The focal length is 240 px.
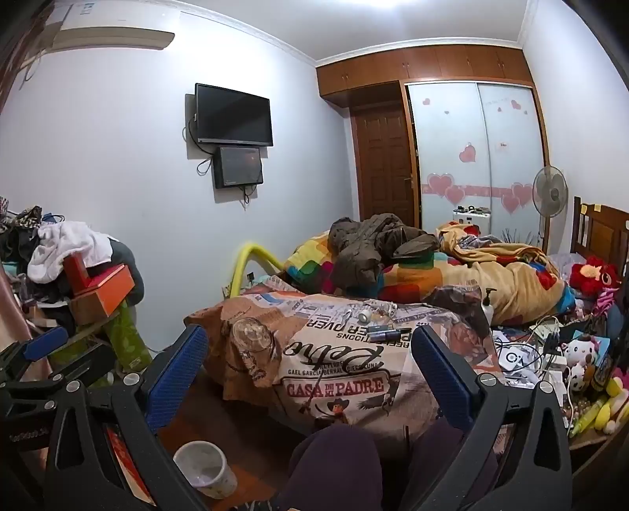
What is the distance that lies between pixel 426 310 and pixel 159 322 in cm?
140.8

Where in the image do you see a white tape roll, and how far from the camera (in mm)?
(365, 315), 710 mm

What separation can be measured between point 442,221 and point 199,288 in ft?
7.504

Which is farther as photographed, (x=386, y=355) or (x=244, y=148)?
(x=244, y=148)

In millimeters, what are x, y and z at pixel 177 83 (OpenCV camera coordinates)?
(-849, -1157, 1096)

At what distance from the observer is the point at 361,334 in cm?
66.9

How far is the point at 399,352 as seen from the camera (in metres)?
0.565

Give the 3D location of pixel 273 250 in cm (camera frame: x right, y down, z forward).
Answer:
(-29.3, -8.6, 205.9)

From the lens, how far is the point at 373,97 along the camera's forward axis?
97.73 inches

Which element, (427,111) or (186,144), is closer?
(186,144)

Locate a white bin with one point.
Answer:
(205, 474)

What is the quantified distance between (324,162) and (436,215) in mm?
1394

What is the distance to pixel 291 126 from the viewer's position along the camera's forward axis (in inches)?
83.29

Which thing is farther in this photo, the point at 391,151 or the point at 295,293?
the point at 391,151

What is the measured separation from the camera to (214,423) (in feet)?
2.750

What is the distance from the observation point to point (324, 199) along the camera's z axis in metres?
2.723

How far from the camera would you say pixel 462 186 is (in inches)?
77.94

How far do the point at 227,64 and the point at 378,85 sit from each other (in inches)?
65.07

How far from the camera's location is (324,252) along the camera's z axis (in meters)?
1.250
